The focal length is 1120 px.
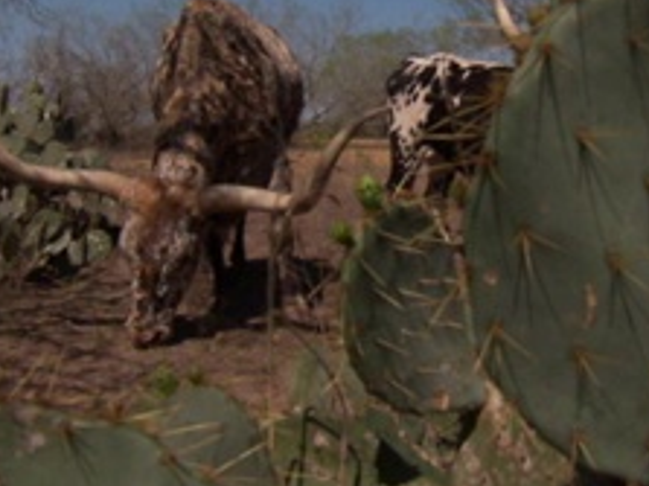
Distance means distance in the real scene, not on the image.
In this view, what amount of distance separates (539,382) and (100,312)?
5.57 metres

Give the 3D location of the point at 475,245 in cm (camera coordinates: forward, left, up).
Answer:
(125, -17, 0)

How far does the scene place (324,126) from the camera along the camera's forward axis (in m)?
12.1

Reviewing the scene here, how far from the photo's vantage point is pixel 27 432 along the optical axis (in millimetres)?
1404

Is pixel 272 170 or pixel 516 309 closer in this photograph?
pixel 516 309

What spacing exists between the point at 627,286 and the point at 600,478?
1.48 feet

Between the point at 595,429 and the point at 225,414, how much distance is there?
2.18 feet

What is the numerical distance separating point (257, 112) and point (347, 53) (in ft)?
77.6

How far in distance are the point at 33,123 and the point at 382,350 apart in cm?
731

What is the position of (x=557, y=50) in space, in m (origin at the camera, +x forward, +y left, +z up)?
(1.18, -0.25, 0.20)

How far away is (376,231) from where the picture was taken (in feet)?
5.68

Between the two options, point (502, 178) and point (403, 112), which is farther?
point (403, 112)

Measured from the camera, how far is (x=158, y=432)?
158 cm

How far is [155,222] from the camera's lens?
563cm

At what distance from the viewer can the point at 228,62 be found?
605cm

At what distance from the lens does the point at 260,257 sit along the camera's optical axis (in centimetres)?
759

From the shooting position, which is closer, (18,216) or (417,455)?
(417,455)

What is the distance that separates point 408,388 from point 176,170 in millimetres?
4234

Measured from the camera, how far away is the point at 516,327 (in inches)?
49.4

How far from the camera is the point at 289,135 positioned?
21.3 ft

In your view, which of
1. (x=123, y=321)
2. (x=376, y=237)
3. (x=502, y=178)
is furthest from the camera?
(x=123, y=321)

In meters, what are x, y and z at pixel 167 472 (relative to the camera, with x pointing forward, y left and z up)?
(1.41, 0.19, -0.28)

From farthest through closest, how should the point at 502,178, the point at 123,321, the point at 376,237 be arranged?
1. the point at 123,321
2. the point at 376,237
3. the point at 502,178
